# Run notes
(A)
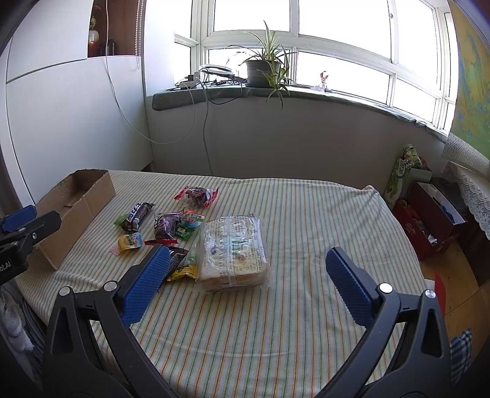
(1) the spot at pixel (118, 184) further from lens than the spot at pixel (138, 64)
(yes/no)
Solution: No.
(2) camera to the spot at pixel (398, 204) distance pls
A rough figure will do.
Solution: 67 cm.
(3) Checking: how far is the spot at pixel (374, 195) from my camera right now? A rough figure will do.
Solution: 36 cm.
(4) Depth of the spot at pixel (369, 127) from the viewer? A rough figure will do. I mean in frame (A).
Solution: 63 cm.
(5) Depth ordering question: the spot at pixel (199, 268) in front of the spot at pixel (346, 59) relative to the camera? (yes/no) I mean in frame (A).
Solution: Yes.
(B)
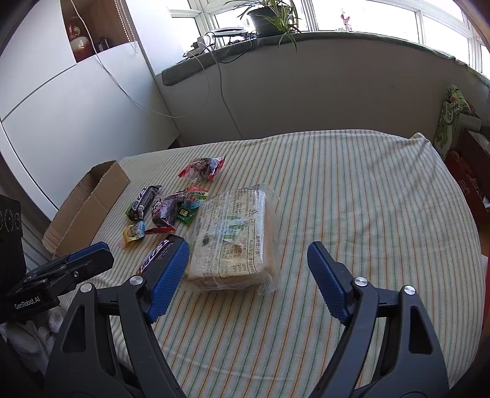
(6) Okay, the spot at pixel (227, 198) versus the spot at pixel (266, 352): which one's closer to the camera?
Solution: The spot at pixel (266, 352).
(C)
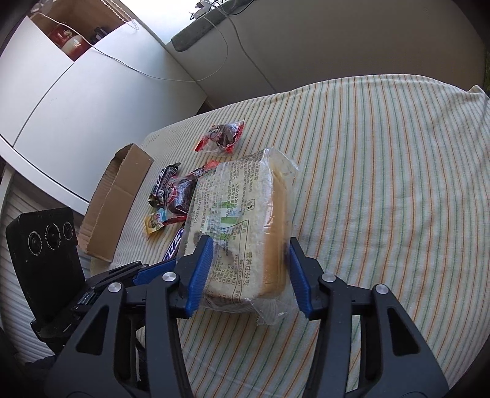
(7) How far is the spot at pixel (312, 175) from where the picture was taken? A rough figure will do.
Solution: 17 cm.
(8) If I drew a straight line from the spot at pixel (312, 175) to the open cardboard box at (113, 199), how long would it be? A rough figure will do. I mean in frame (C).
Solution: 35 cm.
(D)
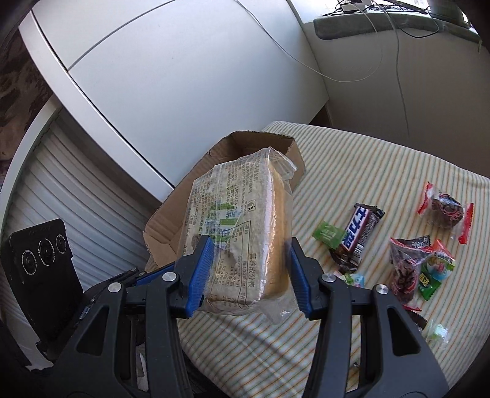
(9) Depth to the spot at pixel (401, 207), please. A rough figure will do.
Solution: 18 cm.
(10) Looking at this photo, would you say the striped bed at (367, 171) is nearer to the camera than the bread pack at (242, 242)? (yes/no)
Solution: No.
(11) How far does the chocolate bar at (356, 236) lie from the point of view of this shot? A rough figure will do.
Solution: 18 cm.
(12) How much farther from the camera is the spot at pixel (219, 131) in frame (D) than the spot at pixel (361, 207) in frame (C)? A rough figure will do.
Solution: 27 cm.
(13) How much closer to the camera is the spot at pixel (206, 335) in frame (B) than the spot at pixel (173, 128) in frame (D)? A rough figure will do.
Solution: 20 cm.
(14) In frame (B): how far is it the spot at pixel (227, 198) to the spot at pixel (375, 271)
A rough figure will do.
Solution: 17 cm.
